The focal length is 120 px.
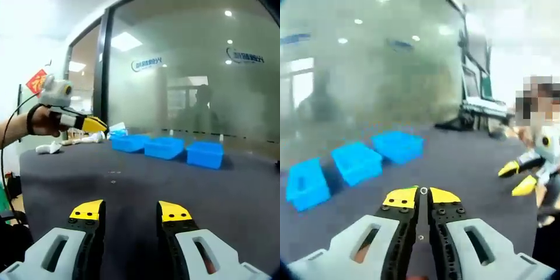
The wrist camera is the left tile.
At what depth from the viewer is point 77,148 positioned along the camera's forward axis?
57.9cm

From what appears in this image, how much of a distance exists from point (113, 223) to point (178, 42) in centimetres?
88.0

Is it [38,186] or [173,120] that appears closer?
[38,186]

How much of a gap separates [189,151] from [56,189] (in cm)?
37.1

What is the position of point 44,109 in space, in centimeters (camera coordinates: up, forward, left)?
(7.0, 20.6, 20.9)

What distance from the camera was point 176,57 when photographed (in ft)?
1.952

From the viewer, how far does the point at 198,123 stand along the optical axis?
0.602 metres

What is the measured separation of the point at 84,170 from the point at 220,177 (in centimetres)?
37.0

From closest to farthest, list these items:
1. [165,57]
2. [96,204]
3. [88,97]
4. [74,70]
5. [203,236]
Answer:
[203,236] < [96,204] < [165,57] < [88,97] < [74,70]

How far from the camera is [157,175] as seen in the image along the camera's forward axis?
0.296m

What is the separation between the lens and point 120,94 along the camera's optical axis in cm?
89.3

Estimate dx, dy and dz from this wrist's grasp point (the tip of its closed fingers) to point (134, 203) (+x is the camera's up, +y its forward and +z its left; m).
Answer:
(-0.046, 0.059, 0.010)

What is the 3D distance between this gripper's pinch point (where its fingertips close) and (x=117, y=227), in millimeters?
63

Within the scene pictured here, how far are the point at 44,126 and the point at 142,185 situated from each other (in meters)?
0.263

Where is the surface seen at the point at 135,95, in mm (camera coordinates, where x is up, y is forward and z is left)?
(311, 811, 27)

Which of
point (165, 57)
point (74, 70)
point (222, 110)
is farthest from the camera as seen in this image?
point (74, 70)

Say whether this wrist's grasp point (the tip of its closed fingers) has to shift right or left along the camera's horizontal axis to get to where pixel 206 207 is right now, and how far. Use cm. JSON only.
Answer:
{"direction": "right", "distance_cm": 11.0}

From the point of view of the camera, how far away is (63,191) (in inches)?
7.83

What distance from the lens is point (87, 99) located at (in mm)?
1323

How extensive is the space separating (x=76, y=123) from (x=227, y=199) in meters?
0.332

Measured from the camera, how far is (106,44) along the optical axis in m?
0.879

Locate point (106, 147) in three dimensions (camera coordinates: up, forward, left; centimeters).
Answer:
(-3.7, 60.7, 17.2)

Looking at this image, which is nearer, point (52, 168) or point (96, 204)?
point (96, 204)

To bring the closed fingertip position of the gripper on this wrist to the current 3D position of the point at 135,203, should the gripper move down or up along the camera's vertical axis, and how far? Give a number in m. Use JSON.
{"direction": "down", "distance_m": 0.046}

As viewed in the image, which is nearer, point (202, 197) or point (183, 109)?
point (202, 197)

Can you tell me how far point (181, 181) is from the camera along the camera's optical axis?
262mm

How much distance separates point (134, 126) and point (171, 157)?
0.491 metres
